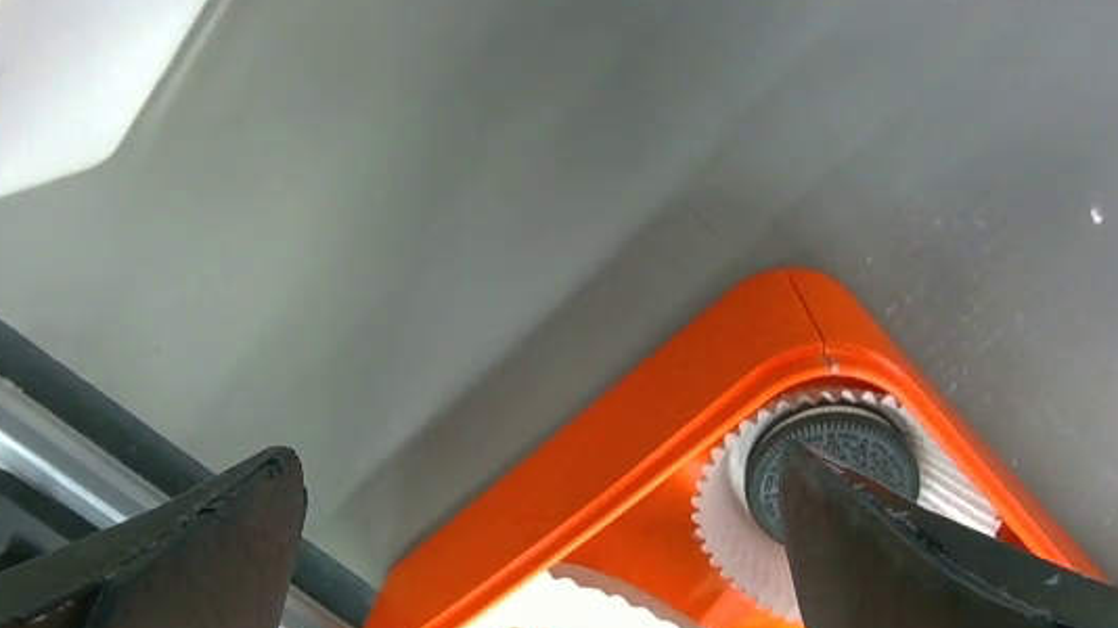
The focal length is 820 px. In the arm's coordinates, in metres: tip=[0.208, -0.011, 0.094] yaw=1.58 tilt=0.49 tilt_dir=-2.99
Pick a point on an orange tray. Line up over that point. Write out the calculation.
Orange tray: at (597, 499)
Where the gripper would land: (564, 314)
Error right in the picture ≈ 0.011 m
Error up in the picture ≈ -0.027 m
Picture right, in the arm's axes = (cos(yaw), sin(yaw)) = (cos(1.58), sin(1.58)) = (-0.009, 1.000)
Picture up, in the arm's axes = (-sin(yaw), cos(yaw)) = (-1.000, -0.009)
Move = error right * picture right + error up * picture up = 0.011 * (-0.009, 1.000) + (-0.027) * (-1.000, -0.009) = (0.027, 0.011) m
New position = tip + move = (0.208, -0.011) + (0.027, 0.011) = (0.235, 0.000) m
Distance to move = sqrt(0.027^2 + 0.011^2) = 0.029 m
Lined up to begin with (within 0.02 m)? 0.029 >= 0.02, so no
